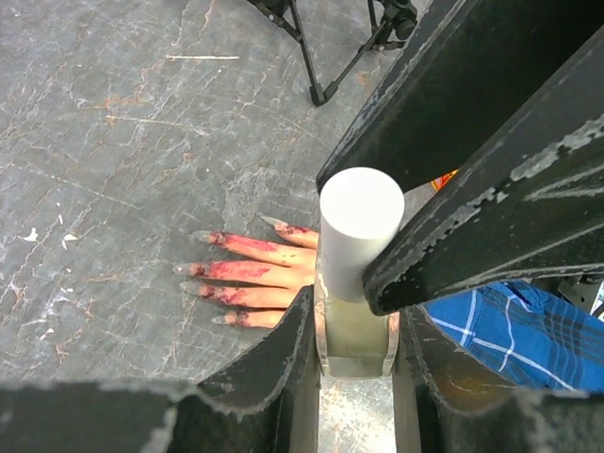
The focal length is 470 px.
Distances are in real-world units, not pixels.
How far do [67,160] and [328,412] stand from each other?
0.974 feet

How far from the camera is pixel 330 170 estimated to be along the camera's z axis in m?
0.104

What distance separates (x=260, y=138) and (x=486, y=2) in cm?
39.2

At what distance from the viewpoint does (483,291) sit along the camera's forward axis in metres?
0.395

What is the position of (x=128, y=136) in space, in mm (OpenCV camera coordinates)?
(-149, -79, 436)

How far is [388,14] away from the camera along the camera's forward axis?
1.584ft

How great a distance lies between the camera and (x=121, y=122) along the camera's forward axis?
439 millimetres

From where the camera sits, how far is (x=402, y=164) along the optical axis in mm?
106

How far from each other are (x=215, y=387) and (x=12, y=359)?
1.097 ft

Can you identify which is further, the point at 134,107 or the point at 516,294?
the point at 134,107

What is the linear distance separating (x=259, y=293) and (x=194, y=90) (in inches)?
8.52

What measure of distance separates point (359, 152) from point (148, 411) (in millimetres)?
75

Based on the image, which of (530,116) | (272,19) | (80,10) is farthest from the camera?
(272,19)

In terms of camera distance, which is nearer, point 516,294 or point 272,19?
point 516,294

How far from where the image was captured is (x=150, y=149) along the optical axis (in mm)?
435

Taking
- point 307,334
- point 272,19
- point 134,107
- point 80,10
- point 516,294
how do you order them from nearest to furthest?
point 307,334, point 516,294, point 134,107, point 80,10, point 272,19

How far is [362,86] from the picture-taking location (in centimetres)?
52.3

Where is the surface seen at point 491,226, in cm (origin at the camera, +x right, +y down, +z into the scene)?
(3.3, 0.0, 7.9)

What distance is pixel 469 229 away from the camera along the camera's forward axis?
0.078m

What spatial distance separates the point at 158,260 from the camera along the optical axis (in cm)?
39.6

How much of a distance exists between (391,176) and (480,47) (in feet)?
0.109

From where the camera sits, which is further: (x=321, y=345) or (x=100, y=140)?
(x=100, y=140)

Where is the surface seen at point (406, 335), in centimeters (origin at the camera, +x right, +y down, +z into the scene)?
(2.4, 2.4, 10.2)
